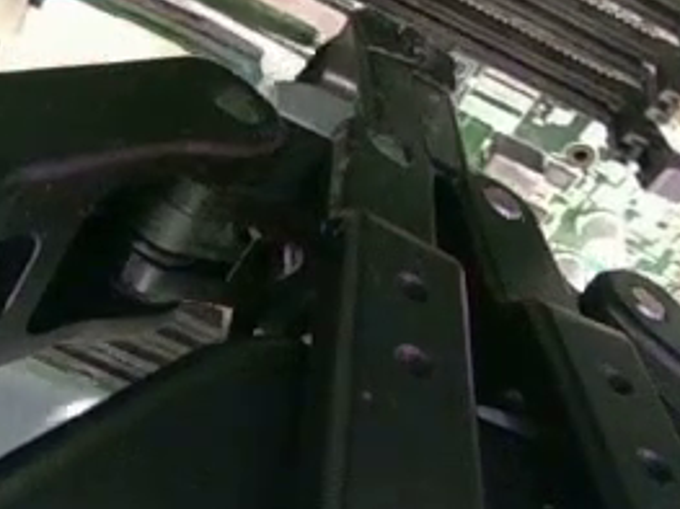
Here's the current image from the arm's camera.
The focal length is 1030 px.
Any idea how far the point at (252,471) is from the point at (500,298)? (Unit: centimeters) Tell me briefly. About 4.0 centimeters apart.
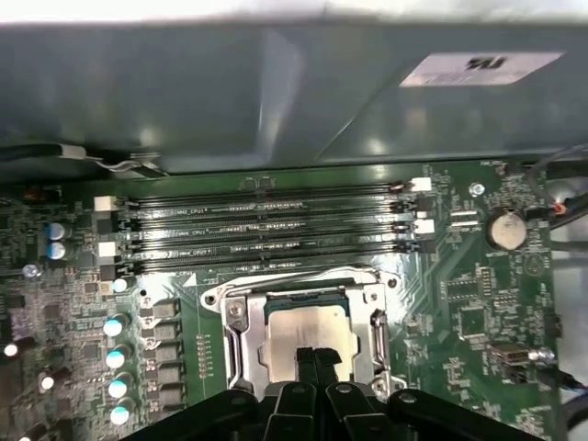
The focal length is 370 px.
Any idea how far the point at (288,245) is from the point at (369,423)? (Unit: centimeters) Tell me briefly. About 10.4 centimeters apart.
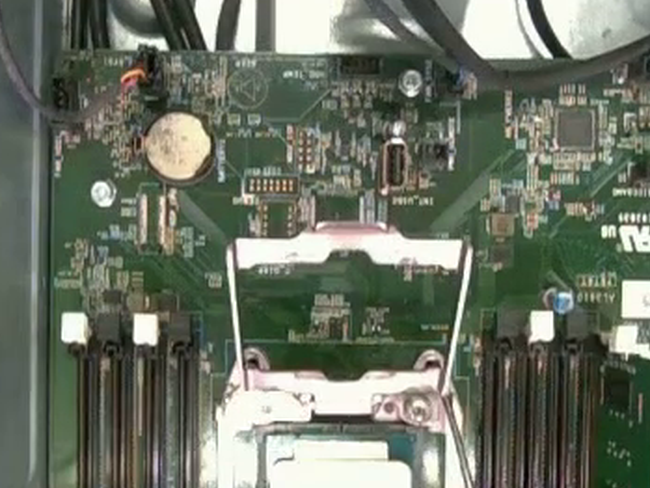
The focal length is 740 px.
Any idea how far the point at (261,364) is from the point at (237,166)? (Unit: centimeters) Tell me briefly. About 6.1 centimeters apart.
